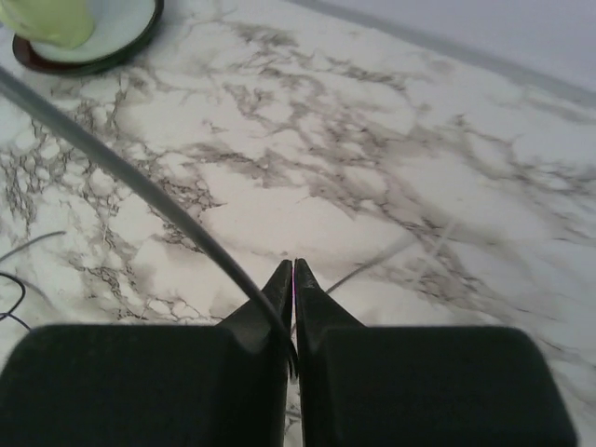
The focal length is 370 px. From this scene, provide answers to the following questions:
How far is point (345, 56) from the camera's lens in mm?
412

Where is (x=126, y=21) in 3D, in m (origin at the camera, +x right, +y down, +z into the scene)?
(-0.223, -0.262, 0.465)

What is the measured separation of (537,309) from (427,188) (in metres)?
0.125

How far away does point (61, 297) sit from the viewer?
1.036 feet

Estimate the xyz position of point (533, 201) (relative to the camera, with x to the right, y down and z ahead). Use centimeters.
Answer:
(19.4, -2.0, 30.1)

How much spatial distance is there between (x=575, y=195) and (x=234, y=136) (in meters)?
0.313

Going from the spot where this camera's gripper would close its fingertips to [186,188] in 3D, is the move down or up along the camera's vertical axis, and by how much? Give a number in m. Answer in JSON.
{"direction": "up", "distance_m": 0.053}

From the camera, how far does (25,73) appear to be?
47.6cm

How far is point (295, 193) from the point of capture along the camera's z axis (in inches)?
13.20

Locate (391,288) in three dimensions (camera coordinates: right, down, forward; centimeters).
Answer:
(7.1, 4.9, 28.3)

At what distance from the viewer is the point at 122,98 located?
1.409 ft

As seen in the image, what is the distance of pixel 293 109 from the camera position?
0.384m

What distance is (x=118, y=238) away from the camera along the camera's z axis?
337 mm

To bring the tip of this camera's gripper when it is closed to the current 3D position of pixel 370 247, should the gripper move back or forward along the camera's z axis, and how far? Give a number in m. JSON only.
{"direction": "forward", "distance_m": 0.152}

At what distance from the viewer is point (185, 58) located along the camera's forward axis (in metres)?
0.449

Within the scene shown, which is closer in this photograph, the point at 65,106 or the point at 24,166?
the point at 24,166

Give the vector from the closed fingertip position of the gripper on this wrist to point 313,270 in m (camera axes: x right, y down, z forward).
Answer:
(0.017, 0.019, 0.149)

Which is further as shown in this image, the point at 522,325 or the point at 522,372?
the point at 522,325

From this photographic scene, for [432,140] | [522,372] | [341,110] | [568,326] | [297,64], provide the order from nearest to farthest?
[522,372] < [568,326] < [432,140] < [341,110] < [297,64]

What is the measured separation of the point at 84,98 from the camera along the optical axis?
43.9 centimetres

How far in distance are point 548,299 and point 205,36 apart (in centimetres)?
46.7

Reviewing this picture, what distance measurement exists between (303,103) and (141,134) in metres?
0.180

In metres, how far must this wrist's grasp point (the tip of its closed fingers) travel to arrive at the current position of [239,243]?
0.176

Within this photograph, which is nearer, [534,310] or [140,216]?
[534,310]

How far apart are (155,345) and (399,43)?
45.5 centimetres

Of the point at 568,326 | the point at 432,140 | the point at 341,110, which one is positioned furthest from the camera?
the point at 341,110

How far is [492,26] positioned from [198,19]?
35.9cm
